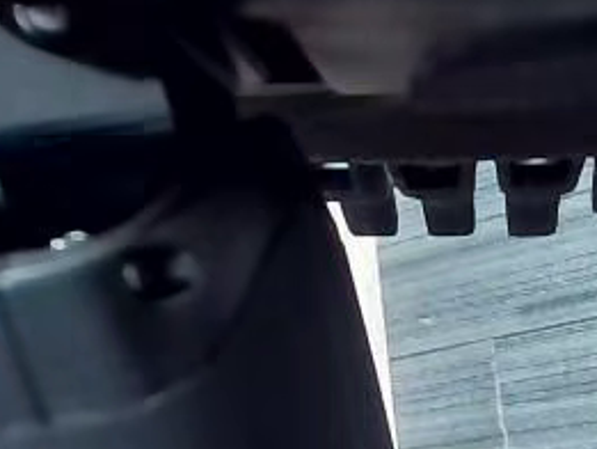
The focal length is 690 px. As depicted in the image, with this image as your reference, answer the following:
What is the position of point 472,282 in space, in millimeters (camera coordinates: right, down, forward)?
(169, 55, 663)

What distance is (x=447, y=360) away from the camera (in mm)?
659

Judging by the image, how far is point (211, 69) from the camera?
6.1 cm

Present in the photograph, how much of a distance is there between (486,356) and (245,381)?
0.619m

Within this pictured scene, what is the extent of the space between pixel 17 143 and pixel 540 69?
0.134 feet

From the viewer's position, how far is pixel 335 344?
65 mm

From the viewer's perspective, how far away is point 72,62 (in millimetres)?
60

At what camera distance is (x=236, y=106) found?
6.6cm

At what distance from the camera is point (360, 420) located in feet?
0.222

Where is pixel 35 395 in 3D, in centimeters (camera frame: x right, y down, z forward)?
(-1.7, 1.2, 5.1)

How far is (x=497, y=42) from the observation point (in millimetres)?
49

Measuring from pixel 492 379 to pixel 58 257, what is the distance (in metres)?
0.624

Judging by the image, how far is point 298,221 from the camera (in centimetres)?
6.5

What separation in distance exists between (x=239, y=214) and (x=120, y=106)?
1.2 cm

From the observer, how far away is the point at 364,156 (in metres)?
0.077

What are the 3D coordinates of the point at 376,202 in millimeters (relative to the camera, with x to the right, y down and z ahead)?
(12, -3, 110)

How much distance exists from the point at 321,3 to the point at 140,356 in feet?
0.089
